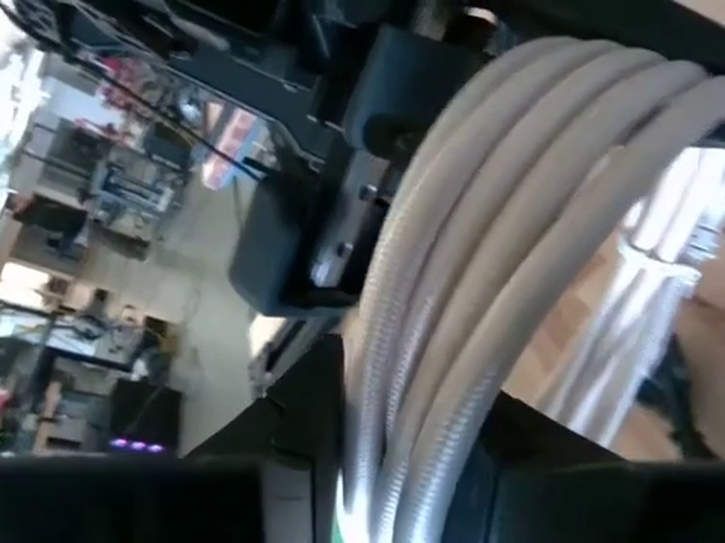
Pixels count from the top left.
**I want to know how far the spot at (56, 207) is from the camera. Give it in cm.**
431.1

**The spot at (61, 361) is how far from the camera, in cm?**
365.0

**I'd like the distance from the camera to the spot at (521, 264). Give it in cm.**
7.0

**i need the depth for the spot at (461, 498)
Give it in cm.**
7.1

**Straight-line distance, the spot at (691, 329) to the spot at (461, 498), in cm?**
29.2

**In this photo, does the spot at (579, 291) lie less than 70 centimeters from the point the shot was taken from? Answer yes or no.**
Yes.

